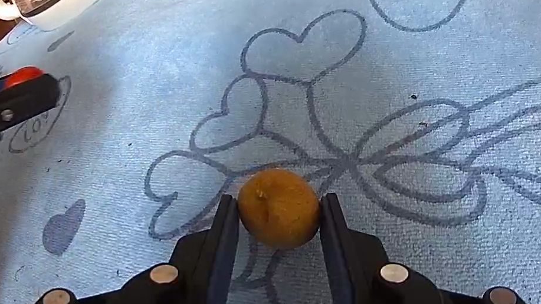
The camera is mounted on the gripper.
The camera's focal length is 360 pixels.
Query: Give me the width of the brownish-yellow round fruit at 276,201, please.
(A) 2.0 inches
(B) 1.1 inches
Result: B
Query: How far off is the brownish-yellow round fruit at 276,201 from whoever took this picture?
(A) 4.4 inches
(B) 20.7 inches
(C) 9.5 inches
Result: A
